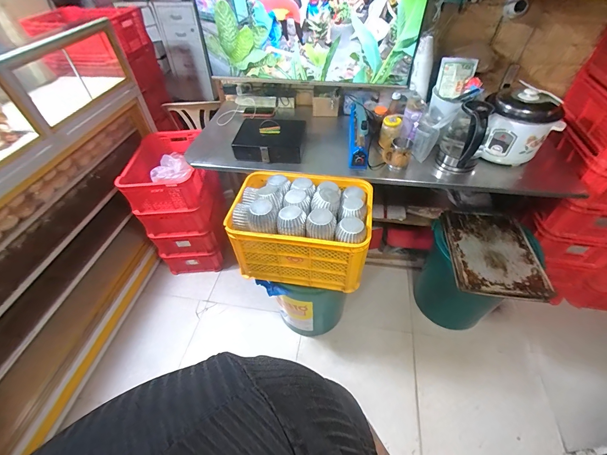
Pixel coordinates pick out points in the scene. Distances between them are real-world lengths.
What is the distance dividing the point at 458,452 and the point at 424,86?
148.4 cm

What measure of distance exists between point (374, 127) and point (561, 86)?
2.553ft

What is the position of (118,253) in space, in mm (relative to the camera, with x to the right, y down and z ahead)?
(-1075, 150, 1659)

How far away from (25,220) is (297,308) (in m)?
1.151

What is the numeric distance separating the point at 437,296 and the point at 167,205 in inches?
58.14

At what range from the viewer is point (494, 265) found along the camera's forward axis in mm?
1169

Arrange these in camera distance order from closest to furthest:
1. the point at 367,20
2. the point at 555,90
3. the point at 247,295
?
the point at 367,20 < the point at 555,90 < the point at 247,295

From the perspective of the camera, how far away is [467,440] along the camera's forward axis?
3.828 ft

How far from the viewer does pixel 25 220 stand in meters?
1.124

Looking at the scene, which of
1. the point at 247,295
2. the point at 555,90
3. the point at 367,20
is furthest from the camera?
the point at 247,295

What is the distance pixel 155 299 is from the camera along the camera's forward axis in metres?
1.690

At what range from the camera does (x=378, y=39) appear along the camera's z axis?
110.9 cm

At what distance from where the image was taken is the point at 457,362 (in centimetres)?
142.0

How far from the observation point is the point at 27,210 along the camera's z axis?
1106 mm

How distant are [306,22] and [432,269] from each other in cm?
127.8

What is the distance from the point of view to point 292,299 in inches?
49.19

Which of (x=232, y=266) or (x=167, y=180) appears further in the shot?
(x=232, y=266)

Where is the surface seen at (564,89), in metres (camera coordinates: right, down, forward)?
(1.093, -0.578, 1.201)

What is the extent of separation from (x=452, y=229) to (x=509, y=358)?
28.37 inches

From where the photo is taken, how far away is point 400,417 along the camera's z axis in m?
1.275

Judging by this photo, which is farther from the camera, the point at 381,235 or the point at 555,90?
the point at 381,235

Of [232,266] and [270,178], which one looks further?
[232,266]

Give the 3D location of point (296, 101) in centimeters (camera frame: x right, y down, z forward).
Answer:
(-3.6, -64.5, 146.7)
